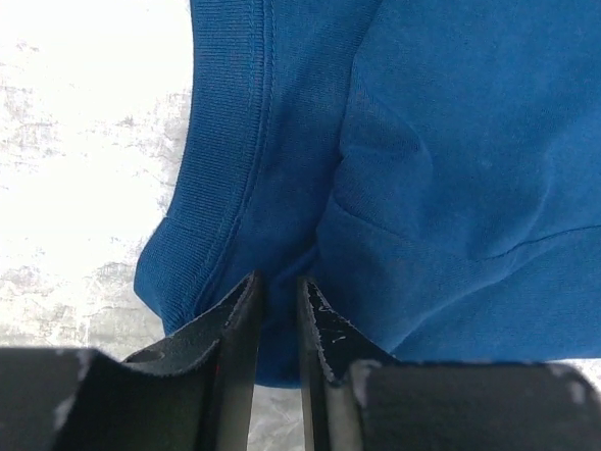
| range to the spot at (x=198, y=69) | 0.13 m |
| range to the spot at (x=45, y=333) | 0.14 m |
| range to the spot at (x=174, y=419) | 0.05 m |
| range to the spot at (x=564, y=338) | 0.18 m |
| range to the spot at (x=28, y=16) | 0.12 m |
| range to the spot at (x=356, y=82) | 0.14 m |
